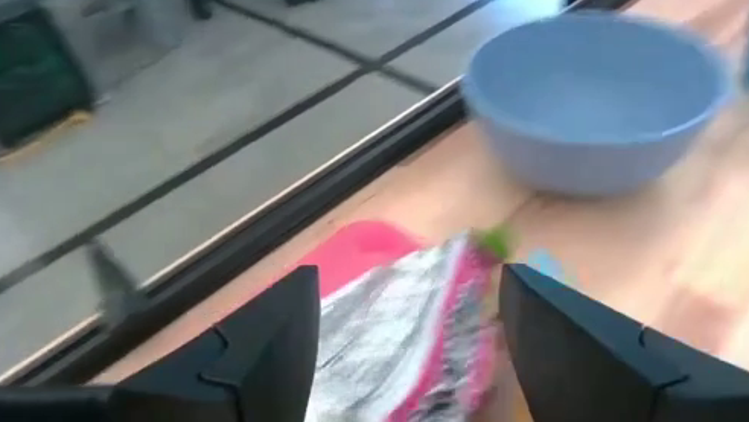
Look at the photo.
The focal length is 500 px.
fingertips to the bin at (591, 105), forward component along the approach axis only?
26.4 cm
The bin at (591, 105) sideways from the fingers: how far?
14.8 cm right
